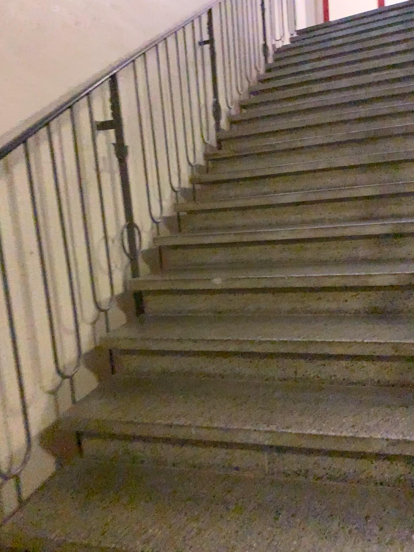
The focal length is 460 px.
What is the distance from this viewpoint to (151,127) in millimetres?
2564

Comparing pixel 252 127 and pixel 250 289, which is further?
pixel 252 127

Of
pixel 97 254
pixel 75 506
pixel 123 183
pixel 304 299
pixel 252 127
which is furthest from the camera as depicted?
pixel 252 127

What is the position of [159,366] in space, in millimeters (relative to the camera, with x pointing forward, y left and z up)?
(1764, 179, -371)

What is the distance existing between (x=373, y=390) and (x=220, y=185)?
171cm

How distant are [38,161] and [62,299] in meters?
0.53

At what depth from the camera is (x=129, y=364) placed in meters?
1.79

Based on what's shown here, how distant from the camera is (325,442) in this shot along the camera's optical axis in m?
1.25

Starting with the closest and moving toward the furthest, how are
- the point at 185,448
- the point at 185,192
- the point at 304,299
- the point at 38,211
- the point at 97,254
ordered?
1. the point at 185,448
2. the point at 38,211
3. the point at 304,299
4. the point at 97,254
5. the point at 185,192

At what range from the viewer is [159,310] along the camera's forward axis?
2.00 meters

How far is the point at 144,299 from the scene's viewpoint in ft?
6.82

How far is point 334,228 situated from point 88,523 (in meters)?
1.51

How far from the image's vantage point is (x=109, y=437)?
4.94ft

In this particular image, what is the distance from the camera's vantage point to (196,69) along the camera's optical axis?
10.5 ft

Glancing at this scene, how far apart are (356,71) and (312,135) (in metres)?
1.26

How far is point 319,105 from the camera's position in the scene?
3.42 metres

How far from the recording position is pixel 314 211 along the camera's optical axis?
7.36ft

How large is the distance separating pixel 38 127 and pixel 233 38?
2.83m

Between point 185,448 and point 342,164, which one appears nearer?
point 185,448

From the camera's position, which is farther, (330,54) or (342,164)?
(330,54)

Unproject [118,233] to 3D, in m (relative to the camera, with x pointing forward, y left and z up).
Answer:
(2.25, 0.43, 0.18)

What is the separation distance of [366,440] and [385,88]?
292 cm

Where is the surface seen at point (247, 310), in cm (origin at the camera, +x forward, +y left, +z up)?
(188, -17, -17)
